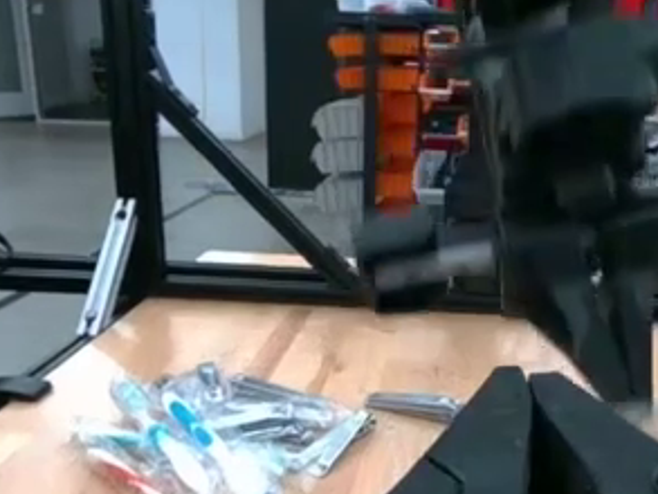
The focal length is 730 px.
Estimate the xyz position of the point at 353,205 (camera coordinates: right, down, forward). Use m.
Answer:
(0.107, -0.161, 2.871)

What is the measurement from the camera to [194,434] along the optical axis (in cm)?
50.0

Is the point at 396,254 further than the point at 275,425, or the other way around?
the point at 275,425

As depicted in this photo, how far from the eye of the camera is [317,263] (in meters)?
0.787

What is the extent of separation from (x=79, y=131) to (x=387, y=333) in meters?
5.393

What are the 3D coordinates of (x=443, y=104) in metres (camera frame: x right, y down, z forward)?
(0.393, -0.482, 2.446)

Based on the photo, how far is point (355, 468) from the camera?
0.484 meters

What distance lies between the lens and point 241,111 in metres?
5.342

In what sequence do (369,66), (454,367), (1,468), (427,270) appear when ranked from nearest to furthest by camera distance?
1. (427,270)
2. (1,468)
3. (454,367)
4. (369,66)

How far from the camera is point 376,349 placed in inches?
26.52

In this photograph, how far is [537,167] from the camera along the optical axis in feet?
0.898

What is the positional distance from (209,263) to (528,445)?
79.8cm

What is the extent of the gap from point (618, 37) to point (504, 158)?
0.210ft

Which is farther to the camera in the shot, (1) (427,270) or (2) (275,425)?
(2) (275,425)

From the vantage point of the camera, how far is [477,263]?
293 mm

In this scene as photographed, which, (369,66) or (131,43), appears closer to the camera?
(131,43)

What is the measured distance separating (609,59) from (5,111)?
614.1cm

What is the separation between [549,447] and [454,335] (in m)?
0.637

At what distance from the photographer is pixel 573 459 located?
7.1 centimetres

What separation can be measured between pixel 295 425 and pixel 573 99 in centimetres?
34.8

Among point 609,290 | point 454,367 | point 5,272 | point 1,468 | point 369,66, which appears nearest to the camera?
point 609,290

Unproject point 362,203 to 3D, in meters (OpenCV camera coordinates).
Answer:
(0.139, -0.166, 2.805)

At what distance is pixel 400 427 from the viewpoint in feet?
1.754
